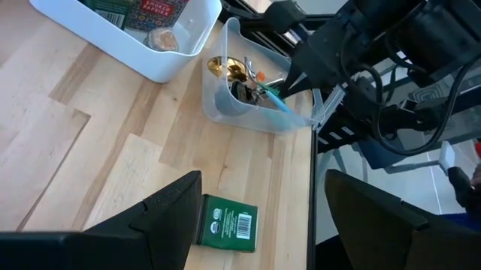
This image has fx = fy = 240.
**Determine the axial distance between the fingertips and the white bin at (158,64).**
~21.2 cm

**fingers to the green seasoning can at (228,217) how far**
~20.6 cm

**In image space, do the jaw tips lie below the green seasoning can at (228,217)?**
no

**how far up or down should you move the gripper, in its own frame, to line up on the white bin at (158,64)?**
up: 3.8 cm

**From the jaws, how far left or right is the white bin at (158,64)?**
left: 11.4 cm

